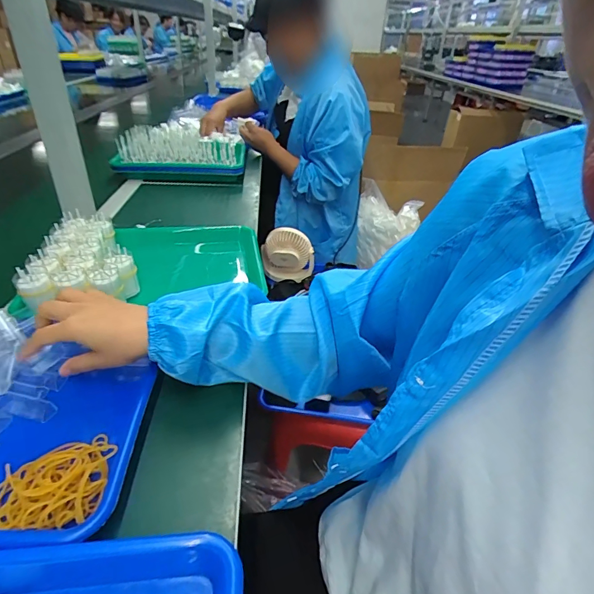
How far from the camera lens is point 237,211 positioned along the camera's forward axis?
0.89m

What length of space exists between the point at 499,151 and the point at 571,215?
0.297ft

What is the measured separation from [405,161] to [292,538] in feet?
5.61

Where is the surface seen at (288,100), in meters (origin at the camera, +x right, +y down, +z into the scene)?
(-0.027, -0.620, 1.220)

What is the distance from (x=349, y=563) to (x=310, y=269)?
3.049 feet

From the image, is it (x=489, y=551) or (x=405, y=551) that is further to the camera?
(x=405, y=551)

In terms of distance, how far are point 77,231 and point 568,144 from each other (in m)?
0.61

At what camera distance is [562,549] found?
0.18 metres

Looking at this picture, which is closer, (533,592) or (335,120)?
(533,592)

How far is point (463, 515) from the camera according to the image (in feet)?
0.77

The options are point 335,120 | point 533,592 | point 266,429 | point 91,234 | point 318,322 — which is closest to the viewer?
point 533,592

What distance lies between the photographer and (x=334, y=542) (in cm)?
41.3

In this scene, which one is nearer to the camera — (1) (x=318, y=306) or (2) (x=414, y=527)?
(2) (x=414, y=527)

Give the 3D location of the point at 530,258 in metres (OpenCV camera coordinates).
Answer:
(0.138, -0.023, 0.231)

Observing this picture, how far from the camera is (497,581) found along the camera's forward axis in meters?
0.20

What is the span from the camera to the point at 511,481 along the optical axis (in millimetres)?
209

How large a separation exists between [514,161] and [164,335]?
32.5cm

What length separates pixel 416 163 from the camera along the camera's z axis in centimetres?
184.9

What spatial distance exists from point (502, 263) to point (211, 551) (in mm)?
282

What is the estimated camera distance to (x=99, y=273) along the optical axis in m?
0.50

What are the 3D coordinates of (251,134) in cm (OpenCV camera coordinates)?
(-14.2, -50.6, 120.6)

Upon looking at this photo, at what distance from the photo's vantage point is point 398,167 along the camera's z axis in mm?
1846

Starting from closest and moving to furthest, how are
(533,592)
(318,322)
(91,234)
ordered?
(533,592) < (318,322) < (91,234)
